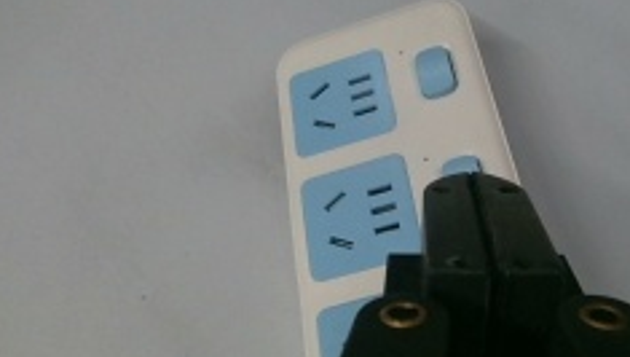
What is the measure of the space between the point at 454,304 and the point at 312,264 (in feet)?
0.34

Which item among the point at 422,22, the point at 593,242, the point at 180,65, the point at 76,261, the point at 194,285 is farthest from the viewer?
the point at 180,65

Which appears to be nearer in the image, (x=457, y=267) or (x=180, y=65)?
(x=457, y=267)

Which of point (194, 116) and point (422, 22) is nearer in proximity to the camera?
point (422, 22)

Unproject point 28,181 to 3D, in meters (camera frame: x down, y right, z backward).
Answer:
(0.001, -0.124, -0.278)

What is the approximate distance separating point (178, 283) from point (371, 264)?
8.8 centimetres

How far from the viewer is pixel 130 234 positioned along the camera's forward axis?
0.797ft

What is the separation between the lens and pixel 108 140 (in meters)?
0.27

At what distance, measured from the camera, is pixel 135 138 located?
0.26m

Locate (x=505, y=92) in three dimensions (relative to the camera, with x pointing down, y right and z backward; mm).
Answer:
(-31, 69, -205)

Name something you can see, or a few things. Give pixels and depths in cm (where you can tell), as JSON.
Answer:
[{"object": "power strip", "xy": [384, 199], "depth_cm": 17.3}, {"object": "small blue switch", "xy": [459, 167]}]

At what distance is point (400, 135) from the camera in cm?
18.1

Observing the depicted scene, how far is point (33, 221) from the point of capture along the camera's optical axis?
0.27m

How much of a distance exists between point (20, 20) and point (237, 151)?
0.557ft

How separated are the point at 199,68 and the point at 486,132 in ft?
0.47

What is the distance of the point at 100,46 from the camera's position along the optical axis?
298 millimetres

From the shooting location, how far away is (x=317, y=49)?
20.8 cm

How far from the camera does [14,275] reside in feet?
0.84
